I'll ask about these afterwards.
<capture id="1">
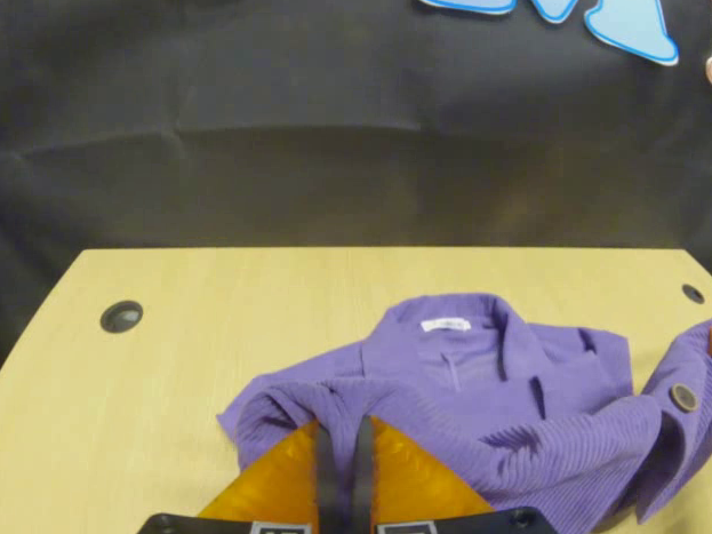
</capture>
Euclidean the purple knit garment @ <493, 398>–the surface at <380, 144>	0.333 m
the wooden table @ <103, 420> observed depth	0.251 m
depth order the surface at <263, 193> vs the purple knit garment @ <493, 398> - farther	the surface at <263, 193>
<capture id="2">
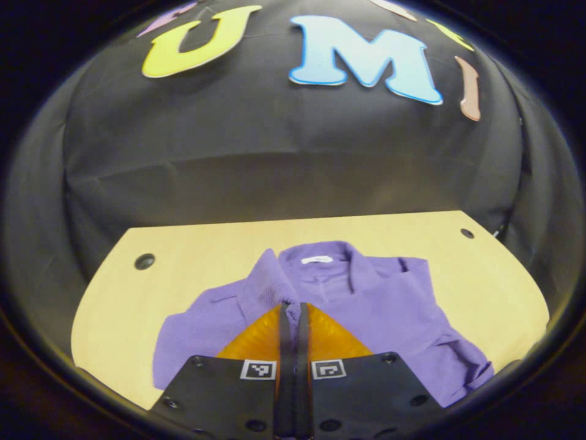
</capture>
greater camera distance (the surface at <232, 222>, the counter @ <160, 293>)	the surface at <232, 222>
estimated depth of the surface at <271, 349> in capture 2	0.079 m
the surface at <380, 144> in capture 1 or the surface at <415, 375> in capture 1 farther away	the surface at <380, 144> in capture 1
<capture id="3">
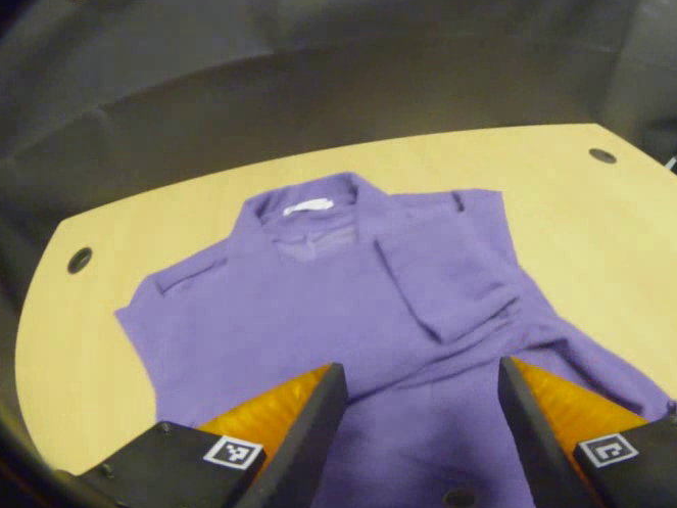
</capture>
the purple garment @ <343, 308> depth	0.243 m
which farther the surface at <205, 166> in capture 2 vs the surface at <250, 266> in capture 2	the surface at <205, 166> in capture 2
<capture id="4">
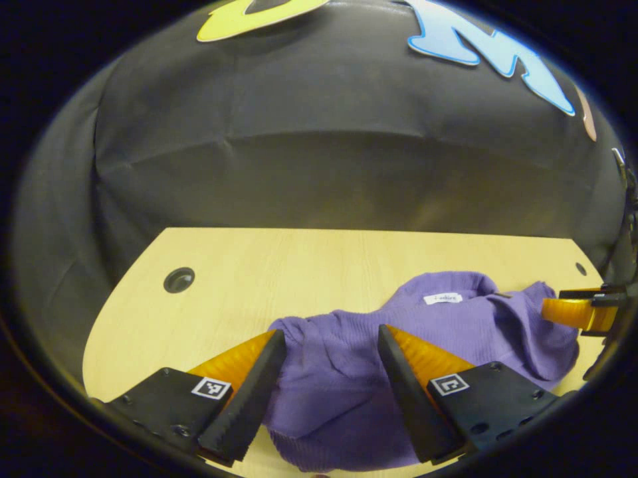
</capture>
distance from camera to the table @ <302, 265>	0.290 m
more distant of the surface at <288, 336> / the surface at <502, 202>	the surface at <502, 202>
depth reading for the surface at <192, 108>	0.238 m
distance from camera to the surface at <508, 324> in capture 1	0.350 m
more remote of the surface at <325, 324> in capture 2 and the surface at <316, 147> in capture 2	the surface at <316, 147> in capture 2
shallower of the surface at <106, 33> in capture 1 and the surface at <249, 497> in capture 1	the surface at <249, 497> in capture 1
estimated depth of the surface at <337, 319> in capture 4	0.189 m
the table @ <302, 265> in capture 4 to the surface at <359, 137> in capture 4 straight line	0.216 m
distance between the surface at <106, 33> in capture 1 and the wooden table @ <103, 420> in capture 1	0.501 m
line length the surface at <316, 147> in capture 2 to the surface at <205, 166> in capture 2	0.255 m
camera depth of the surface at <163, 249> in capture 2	0.369 m
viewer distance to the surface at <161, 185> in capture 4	0.347 m
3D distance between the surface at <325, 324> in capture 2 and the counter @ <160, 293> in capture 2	0.307 m
